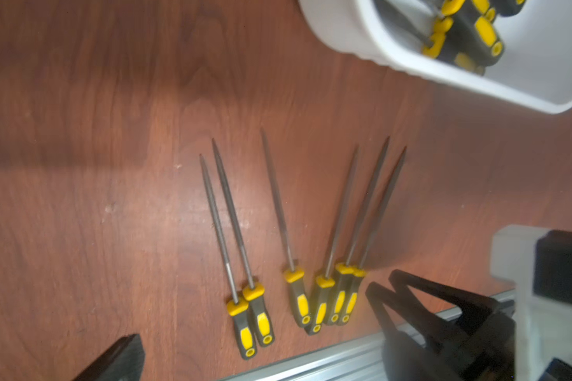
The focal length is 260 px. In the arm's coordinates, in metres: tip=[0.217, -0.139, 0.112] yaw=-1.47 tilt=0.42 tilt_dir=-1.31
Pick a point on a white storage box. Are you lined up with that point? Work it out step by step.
White storage box: at (565, 36)
Where the gripper would land: (205, 215)
Error right in the picture ≈ 0.280 m
Error up in the picture ≈ 0.109 m
Picture right, in the arm's axes = (cos(yaw), sin(yaw)) = (cos(-1.47), sin(-1.47)) = (0.101, -0.995)
Picture up, in the arm's axes = (-sin(yaw), cos(yaw)) = (0.995, 0.101)
Move = error right × picture right + error up × picture up = 0.280 × (0.101, -0.995) + 0.109 × (0.995, 0.101) = (0.137, -0.268) m
Goal = tip + move = (0.217, -0.139) + (0.137, -0.268) = (0.354, -0.407) m
Distance to move = √(0.137² + (-0.268)²) = 0.301 m
Lined up (within 0.02 m)? 0.301 ≥ 0.02, so no
